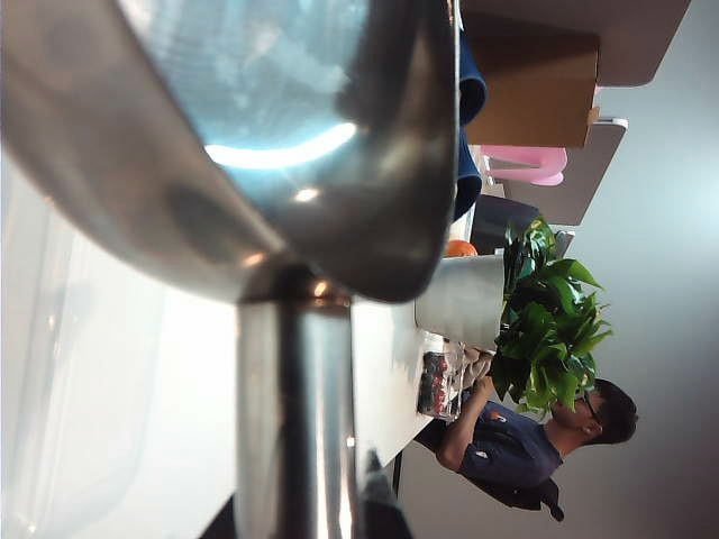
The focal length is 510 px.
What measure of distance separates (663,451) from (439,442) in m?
2.174

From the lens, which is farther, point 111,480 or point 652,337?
point 652,337

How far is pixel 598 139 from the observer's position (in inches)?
47.41

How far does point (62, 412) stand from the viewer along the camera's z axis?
20.0cm

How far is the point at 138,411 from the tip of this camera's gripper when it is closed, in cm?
9.3

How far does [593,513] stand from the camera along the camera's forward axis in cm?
323.5

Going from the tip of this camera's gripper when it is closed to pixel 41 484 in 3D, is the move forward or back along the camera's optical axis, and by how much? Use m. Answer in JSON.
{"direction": "back", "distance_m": 0.025}

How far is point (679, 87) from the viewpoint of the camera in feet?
9.941

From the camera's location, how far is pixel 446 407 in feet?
3.233

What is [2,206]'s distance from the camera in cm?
17.0

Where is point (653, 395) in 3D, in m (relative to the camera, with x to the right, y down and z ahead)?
(1.745, 0.757, 3.118)

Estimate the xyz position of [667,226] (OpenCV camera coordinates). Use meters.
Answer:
(1.800, -0.274, 3.061)

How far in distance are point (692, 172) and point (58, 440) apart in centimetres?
352.6

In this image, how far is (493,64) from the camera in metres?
0.829

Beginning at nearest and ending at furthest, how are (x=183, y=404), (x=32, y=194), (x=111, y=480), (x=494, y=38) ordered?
(x=32, y=194) → (x=111, y=480) → (x=183, y=404) → (x=494, y=38)

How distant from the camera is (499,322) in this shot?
0.708 metres

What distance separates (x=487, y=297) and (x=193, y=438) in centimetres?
52.0

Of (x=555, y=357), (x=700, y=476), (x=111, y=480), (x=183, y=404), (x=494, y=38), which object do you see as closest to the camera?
(x=111, y=480)

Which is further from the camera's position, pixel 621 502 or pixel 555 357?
pixel 621 502

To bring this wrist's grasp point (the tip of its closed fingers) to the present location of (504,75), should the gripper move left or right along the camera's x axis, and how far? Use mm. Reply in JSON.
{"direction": "right", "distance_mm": 239}

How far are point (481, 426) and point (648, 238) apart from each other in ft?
6.651

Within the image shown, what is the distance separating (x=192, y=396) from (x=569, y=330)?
538 millimetres

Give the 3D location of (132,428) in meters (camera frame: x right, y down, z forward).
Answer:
(-0.109, 0.073, 0.237)

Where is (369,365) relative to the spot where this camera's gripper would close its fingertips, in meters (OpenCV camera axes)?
(0.021, 0.024, 0.370)

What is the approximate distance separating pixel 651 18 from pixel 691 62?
2.854 m

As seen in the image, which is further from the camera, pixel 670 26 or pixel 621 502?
pixel 621 502

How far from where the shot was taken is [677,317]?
3051 mm
